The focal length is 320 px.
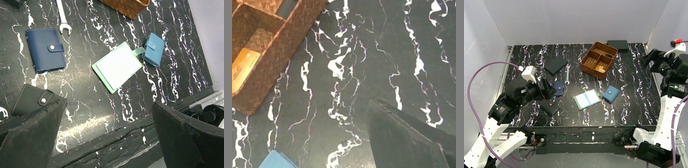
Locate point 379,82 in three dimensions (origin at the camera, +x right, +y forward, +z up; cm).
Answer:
(5.1, 51.8, 0.4)

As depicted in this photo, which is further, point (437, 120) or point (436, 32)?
point (436, 32)

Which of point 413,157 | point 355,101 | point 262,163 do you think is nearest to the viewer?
point 413,157

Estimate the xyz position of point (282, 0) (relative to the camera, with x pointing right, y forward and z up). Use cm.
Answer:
(-11.7, 59.7, 15.8)

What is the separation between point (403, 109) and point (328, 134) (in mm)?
116

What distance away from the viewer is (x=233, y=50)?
0.547m

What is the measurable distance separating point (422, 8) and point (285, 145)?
0.314 meters

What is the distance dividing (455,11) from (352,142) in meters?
0.265

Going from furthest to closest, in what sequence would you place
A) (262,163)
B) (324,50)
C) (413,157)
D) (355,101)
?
(324,50), (355,101), (262,163), (413,157)

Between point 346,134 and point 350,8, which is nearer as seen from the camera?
point 346,134

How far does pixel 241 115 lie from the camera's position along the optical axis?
0.524 meters

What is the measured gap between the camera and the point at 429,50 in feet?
1.736

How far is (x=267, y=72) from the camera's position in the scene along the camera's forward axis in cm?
50.3

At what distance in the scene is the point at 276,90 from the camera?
533mm

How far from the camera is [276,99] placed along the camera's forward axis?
1.730 feet

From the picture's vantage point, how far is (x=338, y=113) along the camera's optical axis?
507 millimetres

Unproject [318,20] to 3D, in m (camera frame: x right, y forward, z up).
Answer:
(-0.048, 0.575, 0.114)

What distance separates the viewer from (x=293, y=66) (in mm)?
546

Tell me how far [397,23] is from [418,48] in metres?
0.055

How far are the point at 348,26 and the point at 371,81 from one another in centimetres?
10.9

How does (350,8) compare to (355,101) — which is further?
(350,8)

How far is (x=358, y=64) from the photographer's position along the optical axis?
0.533 m

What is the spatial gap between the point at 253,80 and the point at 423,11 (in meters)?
0.298
